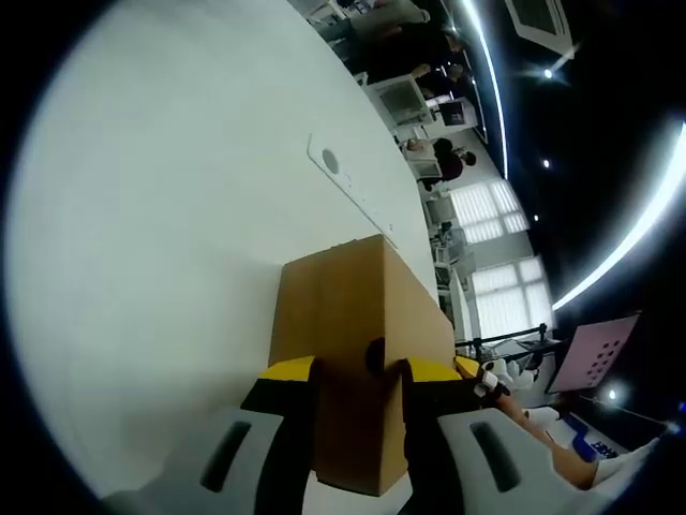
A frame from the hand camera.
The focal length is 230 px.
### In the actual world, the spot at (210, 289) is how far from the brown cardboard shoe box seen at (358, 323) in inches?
The distance is about 3.8 in.

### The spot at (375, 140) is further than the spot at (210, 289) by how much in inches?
17.8 in more distance.

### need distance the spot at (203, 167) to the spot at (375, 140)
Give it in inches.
Approximately 21.6 in.

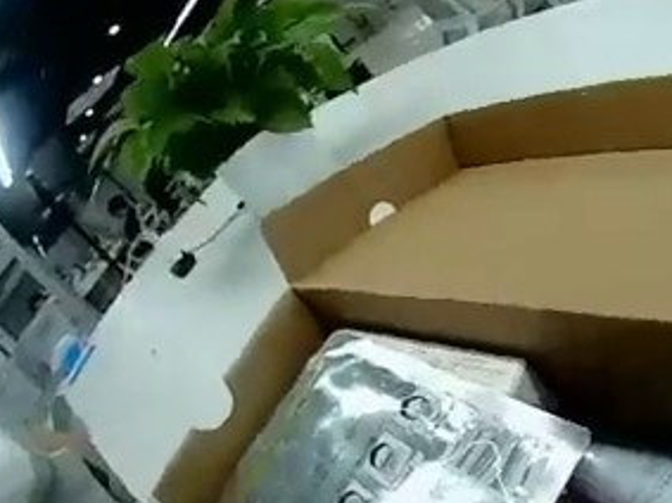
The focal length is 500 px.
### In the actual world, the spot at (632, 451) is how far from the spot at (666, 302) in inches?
The distance is about 2.5 in.

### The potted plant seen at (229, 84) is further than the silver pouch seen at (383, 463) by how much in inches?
17.2 in more distance.

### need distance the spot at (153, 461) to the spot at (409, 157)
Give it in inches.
Approximately 15.6 in.

